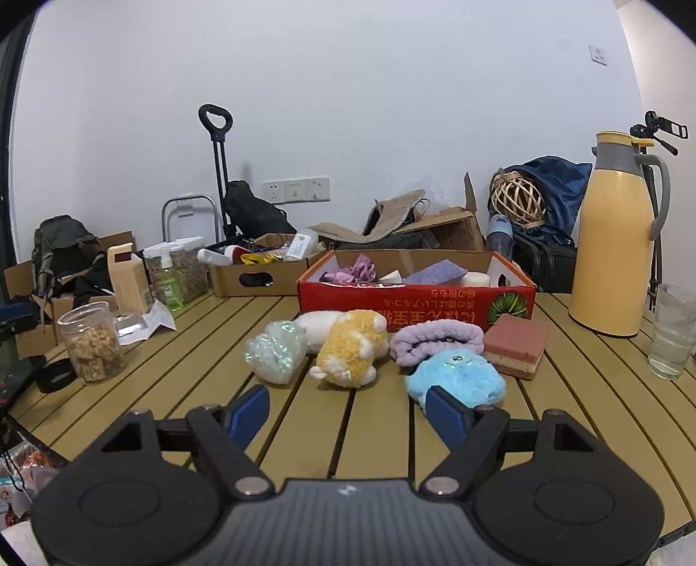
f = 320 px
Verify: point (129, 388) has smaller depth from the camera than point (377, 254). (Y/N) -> Y
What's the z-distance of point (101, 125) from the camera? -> Its depth is about 105 cm.
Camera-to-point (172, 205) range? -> It's roughly 119 cm from the lens.
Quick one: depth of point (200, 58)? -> Depth: 93 cm.
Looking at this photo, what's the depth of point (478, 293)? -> Estimated at 39 cm.
